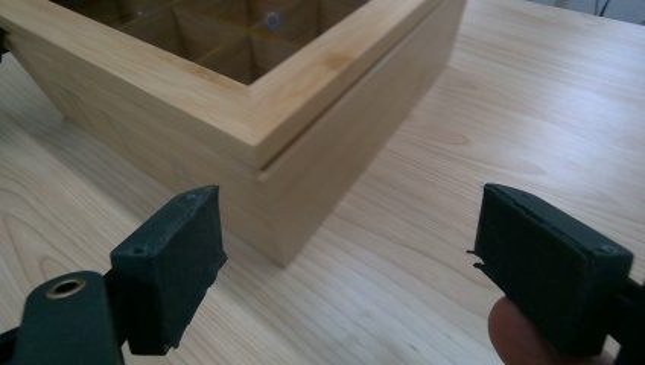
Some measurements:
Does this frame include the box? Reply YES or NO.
YES
